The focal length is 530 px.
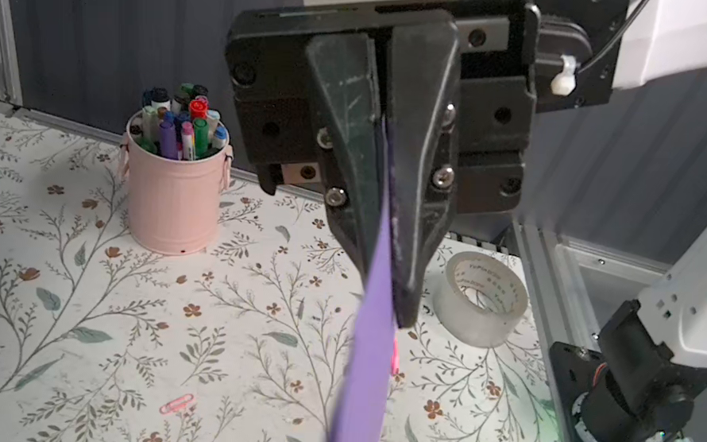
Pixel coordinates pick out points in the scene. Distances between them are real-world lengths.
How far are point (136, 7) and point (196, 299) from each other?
0.351 metres

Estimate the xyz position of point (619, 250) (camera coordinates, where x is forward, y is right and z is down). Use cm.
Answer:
(79.8, 40.2, 4.1)

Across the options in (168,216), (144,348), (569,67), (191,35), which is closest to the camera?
(569,67)

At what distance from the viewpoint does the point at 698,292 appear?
41.9cm

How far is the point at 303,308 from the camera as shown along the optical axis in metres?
0.566

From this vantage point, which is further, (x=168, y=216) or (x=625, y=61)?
(x=168, y=216)

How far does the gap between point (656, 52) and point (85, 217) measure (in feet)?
1.783

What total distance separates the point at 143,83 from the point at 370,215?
662mm

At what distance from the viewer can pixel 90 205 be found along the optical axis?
0.592m

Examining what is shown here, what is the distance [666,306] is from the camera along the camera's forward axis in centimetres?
44.5

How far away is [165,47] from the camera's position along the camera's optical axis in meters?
0.677

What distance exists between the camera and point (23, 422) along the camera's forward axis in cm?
41.4

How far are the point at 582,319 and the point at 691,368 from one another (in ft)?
0.742

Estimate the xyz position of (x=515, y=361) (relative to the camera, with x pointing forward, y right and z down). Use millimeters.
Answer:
(587, 179, 145)

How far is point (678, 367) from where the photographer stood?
439mm

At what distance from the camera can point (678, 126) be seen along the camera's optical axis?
0.677 m

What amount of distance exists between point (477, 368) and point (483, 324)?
44 mm

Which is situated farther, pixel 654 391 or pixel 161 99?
pixel 161 99

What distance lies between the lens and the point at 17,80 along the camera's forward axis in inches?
28.45

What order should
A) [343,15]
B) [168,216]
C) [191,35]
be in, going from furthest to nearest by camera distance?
1. [191,35]
2. [168,216]
3. [343,15]

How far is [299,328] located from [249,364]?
0.215ft

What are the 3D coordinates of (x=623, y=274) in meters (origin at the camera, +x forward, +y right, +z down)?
(0.759, 0.390, 0.072)
